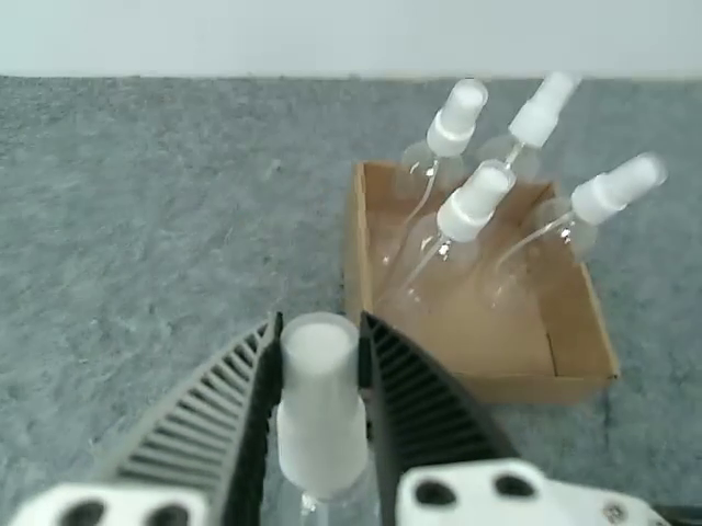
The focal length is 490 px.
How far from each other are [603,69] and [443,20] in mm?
232

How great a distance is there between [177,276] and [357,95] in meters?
0.287

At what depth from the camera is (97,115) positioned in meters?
0.457

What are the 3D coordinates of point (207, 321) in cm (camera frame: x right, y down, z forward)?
(-10.5, 4.0, 36.4)

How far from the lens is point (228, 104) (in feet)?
1.626

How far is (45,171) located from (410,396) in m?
0.424

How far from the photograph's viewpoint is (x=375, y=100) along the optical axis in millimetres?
538

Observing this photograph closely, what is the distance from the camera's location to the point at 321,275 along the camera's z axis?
0.400 meters

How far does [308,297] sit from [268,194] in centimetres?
10.7

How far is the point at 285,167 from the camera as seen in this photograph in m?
0.458

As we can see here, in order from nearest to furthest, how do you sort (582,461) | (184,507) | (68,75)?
(184,507)
(582,461)
(68,75)

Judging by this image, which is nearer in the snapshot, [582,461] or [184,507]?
[184,507]

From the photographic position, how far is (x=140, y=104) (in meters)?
0.474

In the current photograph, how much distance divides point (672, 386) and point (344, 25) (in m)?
0.456

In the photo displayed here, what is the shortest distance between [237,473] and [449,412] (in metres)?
0.040

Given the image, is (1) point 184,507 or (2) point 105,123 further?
(2) point 105,123

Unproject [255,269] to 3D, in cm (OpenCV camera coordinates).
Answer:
(-7.6, 0.1, 39.3)

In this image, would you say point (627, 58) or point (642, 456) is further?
point (627, 58)

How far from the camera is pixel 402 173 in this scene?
383mm

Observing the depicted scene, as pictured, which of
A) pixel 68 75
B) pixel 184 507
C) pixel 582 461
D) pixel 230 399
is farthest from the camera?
pixel 68 75

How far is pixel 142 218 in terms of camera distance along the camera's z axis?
402 millimetres

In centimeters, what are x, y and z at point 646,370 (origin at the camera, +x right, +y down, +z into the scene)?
(23.9, 8.3, 40.0)

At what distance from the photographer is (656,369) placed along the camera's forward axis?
1.321ft
